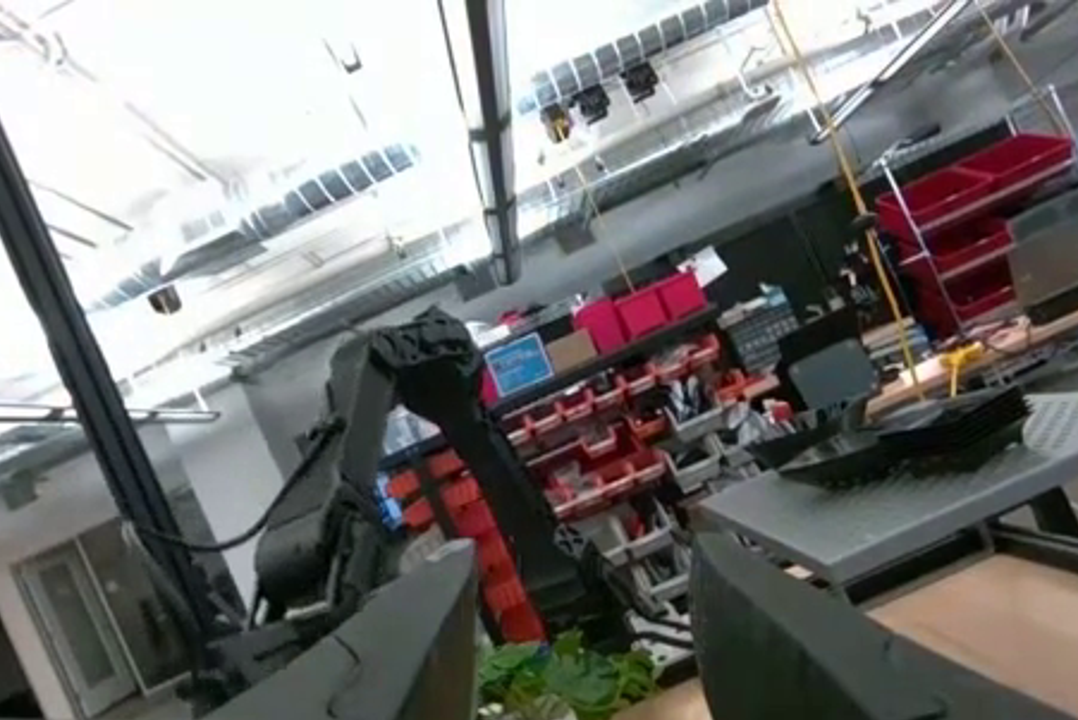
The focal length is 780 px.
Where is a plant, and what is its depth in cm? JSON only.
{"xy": [541, 680], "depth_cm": 59.4}
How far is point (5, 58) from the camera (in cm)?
264.3
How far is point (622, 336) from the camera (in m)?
2.244
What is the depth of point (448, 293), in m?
4.842
